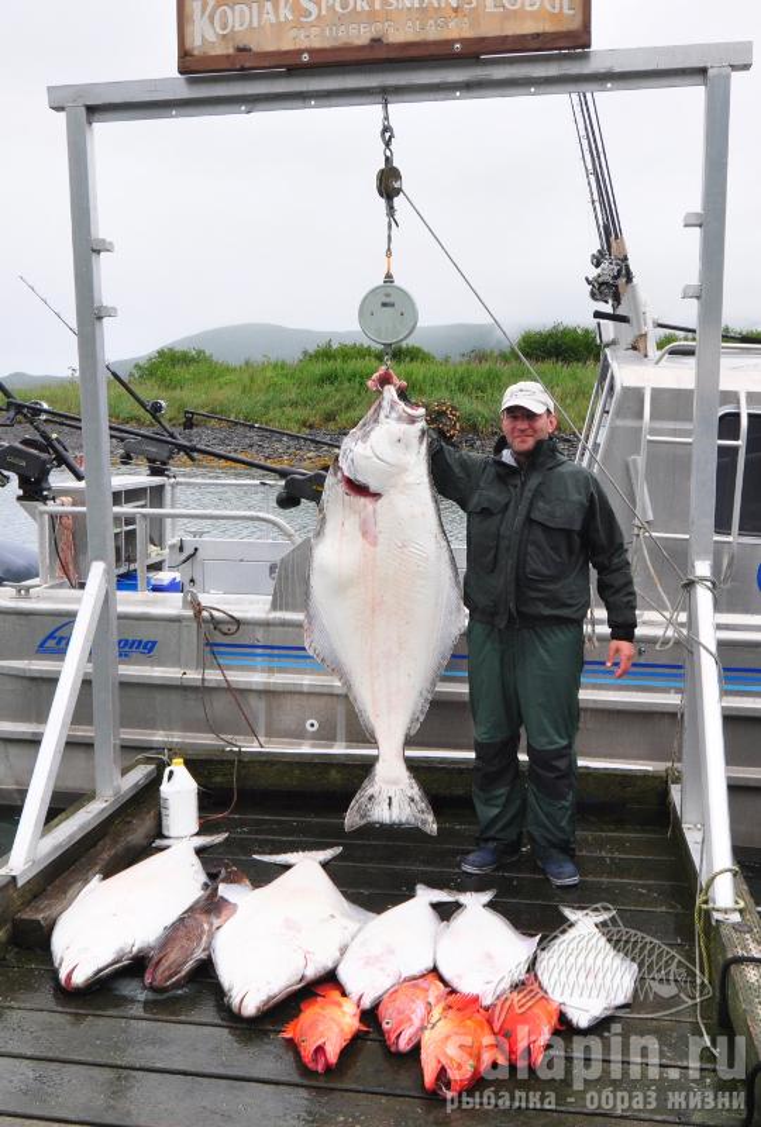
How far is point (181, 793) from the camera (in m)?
4.324
